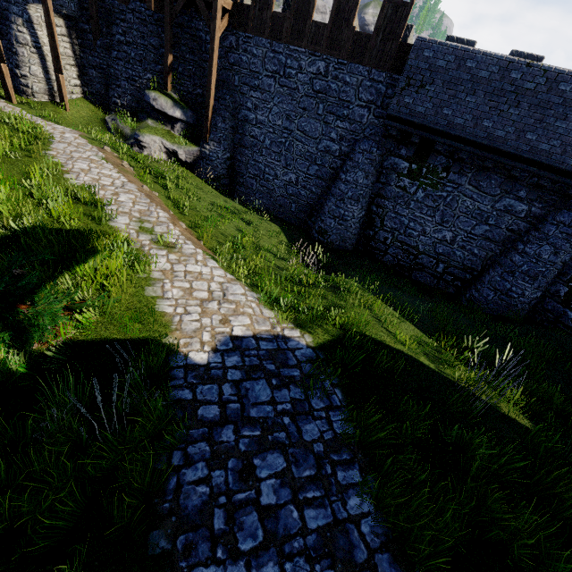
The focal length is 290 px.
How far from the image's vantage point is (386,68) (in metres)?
11.8

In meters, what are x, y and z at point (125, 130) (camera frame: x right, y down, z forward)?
(-8.98, -8.68, 16.00)

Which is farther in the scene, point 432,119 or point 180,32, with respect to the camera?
point 180,32

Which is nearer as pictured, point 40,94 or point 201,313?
point 201,313

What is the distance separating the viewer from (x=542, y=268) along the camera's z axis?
11047 millimetres

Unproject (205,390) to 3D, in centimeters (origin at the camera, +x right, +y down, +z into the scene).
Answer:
(-126, 163, 447)

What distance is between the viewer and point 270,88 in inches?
566

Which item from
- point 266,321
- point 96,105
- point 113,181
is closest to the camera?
point 266,321

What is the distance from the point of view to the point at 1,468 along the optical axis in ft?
9.78

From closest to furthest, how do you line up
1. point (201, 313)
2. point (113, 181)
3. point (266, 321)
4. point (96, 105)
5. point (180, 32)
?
point (201, 313) < point (266, 321) < point (113, 181) < point (180, 32) < point (96, 105)

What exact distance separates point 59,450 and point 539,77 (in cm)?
1558

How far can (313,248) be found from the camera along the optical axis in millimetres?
14023

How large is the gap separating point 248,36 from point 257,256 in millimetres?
11513

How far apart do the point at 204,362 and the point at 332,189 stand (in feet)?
39.0

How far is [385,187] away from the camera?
13758mm

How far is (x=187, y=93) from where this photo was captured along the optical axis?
1609 cm

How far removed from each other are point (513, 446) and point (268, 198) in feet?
50.2

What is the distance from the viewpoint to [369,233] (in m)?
15.1

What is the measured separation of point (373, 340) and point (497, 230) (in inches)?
389

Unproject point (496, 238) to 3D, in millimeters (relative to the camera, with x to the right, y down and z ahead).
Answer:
(9176, -2085, 12469)

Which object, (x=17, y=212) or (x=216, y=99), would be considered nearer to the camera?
(x=17, y=212)

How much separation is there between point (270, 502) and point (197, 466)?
1011 millimetres

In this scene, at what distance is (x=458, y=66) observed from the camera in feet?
34.3
